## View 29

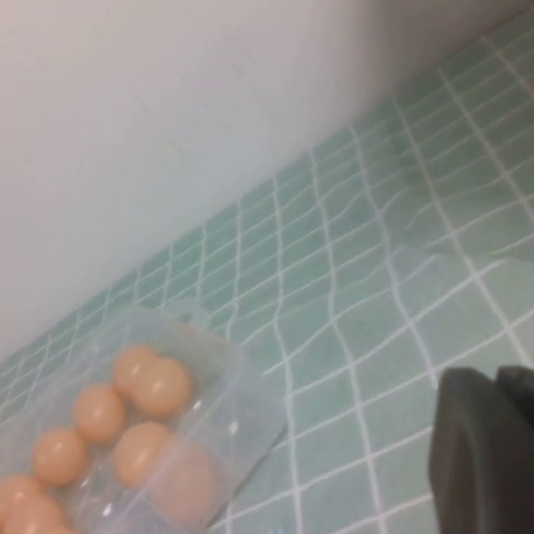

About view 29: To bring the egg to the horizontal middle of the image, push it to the right.
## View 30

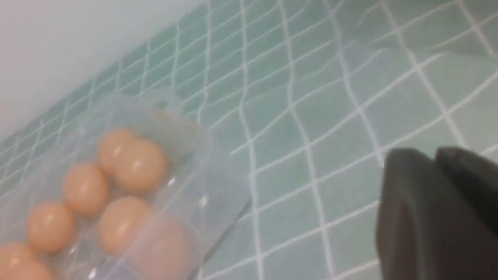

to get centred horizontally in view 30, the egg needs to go right.
